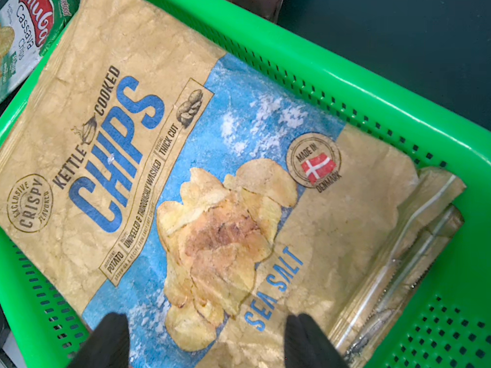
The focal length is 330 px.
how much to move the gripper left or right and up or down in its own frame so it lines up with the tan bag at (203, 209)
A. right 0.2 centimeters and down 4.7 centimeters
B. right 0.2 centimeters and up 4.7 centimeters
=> A. right 0.2 centimeters and down 4.7 centimeters
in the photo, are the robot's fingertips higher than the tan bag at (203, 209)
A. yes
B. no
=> B. no
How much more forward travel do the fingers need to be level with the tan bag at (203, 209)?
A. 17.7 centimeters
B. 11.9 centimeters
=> B. 11.9 centimeters
